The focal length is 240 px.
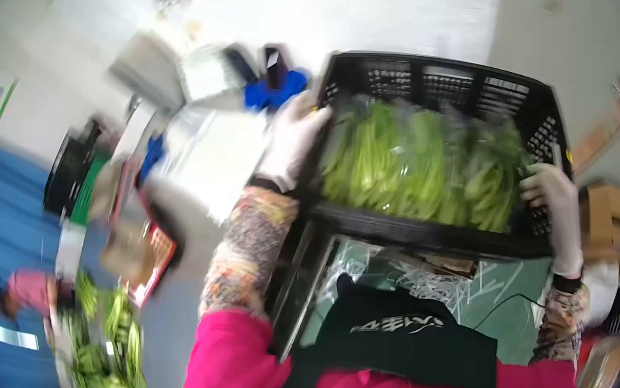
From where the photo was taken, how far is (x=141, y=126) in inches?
39.08

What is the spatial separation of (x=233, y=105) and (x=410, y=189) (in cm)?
64.9

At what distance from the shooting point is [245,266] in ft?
0.99

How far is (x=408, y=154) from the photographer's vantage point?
0.56 meters

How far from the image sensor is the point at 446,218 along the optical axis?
47.9cm

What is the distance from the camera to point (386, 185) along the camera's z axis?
0.55 m

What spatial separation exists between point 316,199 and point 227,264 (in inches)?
12.44

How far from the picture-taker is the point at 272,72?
69.3 cm

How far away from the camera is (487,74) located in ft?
1.33

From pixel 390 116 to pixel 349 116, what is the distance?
0.11 meters

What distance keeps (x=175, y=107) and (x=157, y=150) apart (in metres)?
0.22

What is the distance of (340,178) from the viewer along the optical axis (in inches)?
22.84

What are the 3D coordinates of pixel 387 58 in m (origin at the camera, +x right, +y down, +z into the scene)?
(0.187, -0.321, 0.496)

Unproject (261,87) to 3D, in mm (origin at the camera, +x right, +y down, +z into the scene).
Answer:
(-162, -355, 746)

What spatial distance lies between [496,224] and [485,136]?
219mm

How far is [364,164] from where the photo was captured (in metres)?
0.56

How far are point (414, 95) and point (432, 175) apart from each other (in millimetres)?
223

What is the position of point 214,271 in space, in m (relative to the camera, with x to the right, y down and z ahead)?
(-0.128, 0.105, 0.297)

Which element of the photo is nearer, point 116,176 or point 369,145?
point 369,145
